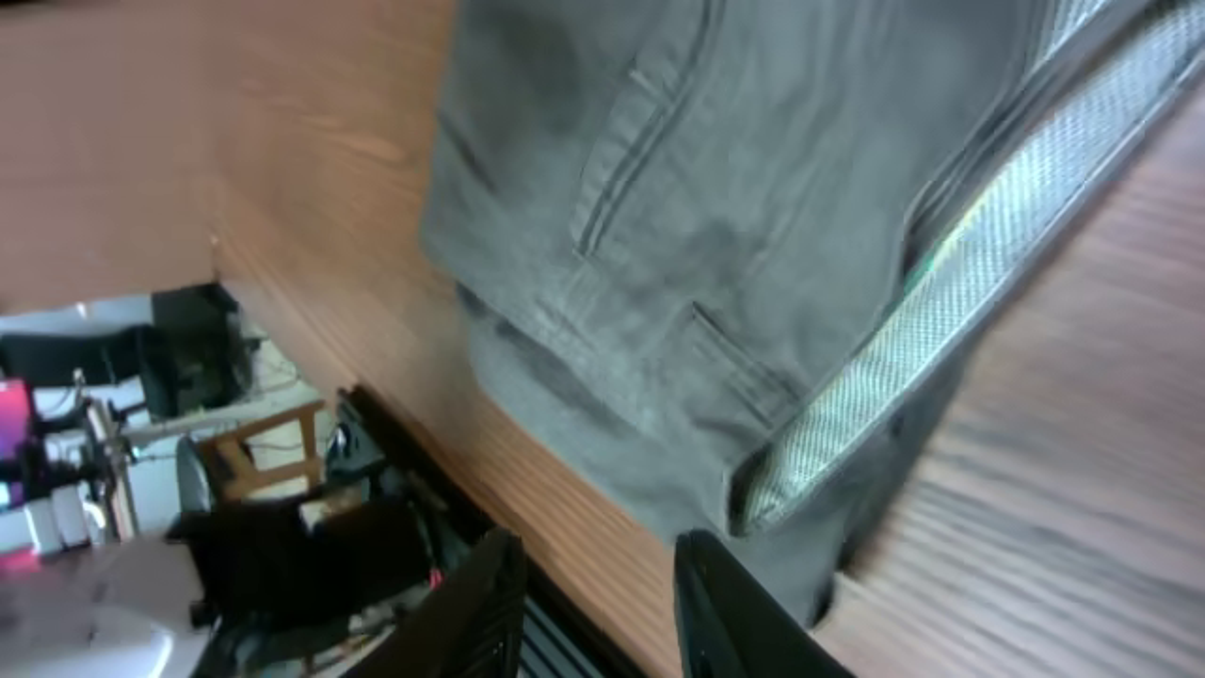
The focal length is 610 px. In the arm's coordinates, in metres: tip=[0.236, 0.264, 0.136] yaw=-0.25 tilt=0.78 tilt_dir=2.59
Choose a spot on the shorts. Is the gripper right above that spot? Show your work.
Shorts: at (716, 208)
Going straight down, the gripper lands at: (891, 383)
Gap right in the image ≈ -0.077 m
Gap up in the image ≈ 0.052 m
Image right, in the arm's axes = (cos(yaw), sin(yaw)) = (cos(-0.25), sin(-0.25)) = (0.969, -0.247)
Image up, in the arm's axes = (-sin(yaw), cos(yaw)) = (0.247, 0.969)
Move = gap right · image right + gap up · image up = -0.077 · (0.969, -0.247) + 0.052 · (0.247, 0.969) = (-0.062, 0.069) m
Target = tip + move = (0.236, 0.264) + (-0.062, 0.069) = (0.174, 0.333) m
Length of the move = √((-0.062)² + 0.069²) = 0.093 m
Lined up (within 0.02 m)? 0.093 ≥ 0.02, so no
